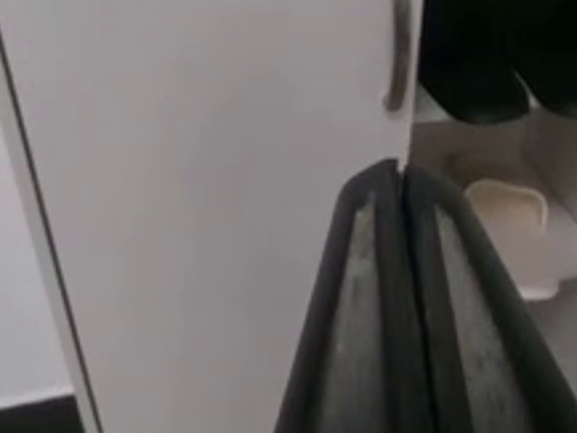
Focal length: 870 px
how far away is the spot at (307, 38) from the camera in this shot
About 51.9 cm
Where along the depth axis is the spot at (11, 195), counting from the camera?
About 88.8 cm
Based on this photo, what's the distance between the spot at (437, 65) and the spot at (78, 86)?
About 31.1 cm
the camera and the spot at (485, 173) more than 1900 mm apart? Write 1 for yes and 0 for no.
0
